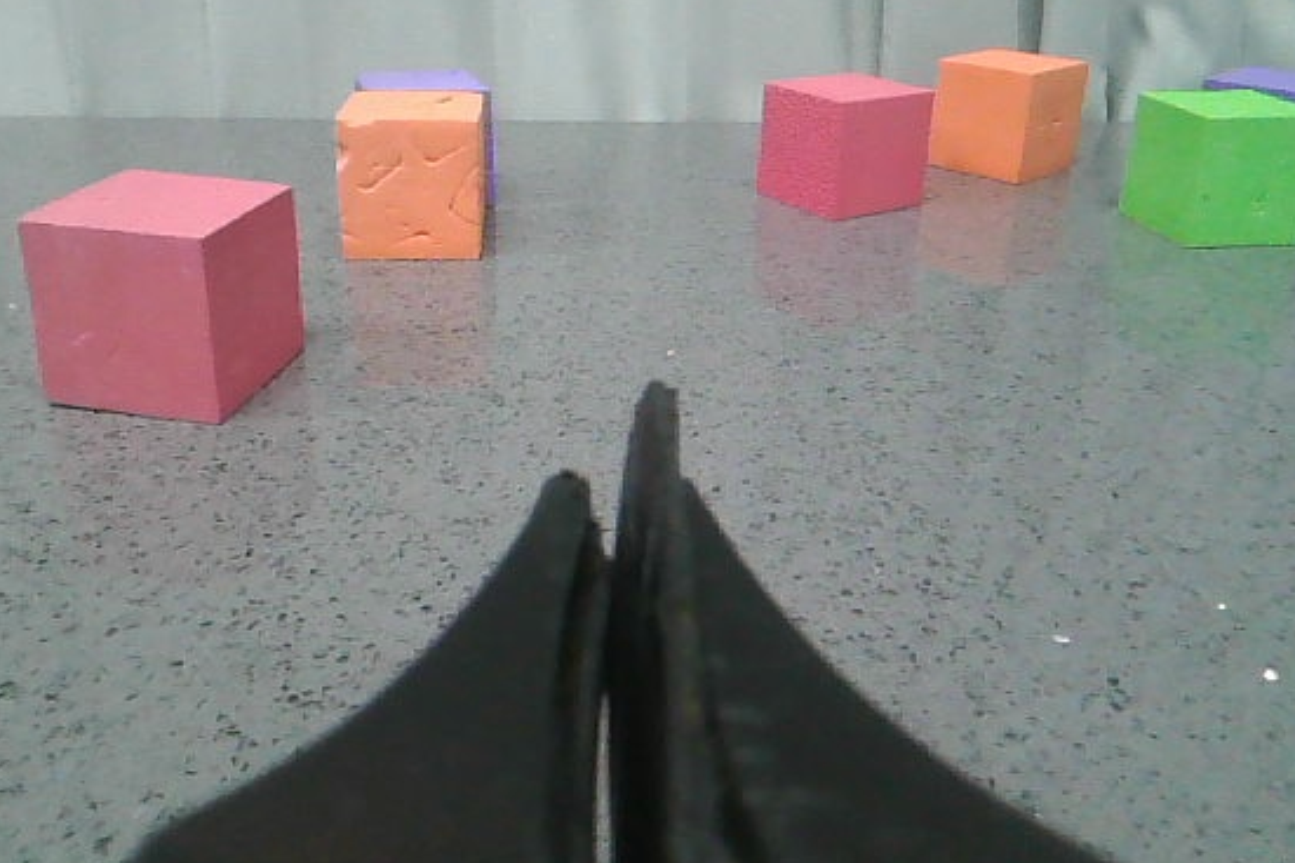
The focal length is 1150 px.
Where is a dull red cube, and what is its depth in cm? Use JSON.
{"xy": [160, 292], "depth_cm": 34.4}
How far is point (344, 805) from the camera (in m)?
0.061
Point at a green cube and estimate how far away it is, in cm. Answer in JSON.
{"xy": [1225, 168], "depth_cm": 52.5}
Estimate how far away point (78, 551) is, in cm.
29.2
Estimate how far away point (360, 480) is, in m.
0.327
